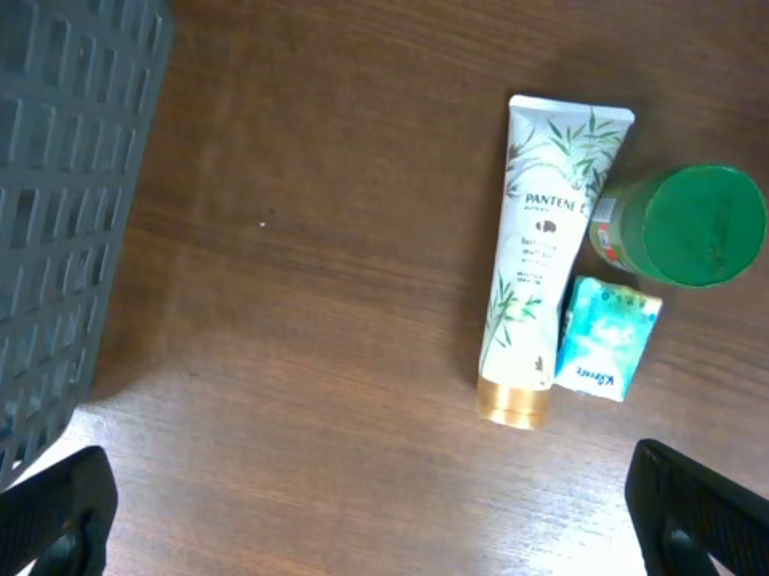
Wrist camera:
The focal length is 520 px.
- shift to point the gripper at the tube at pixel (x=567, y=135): right by 0.12 meters / up by 0.02 meters
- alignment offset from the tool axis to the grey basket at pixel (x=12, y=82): left by 0.14 meters / up by 0.06 meters
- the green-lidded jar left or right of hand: right
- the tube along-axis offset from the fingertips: 0.26 meters
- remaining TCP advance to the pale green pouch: 0.22 meters
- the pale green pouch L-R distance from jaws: right by 0.15 meters
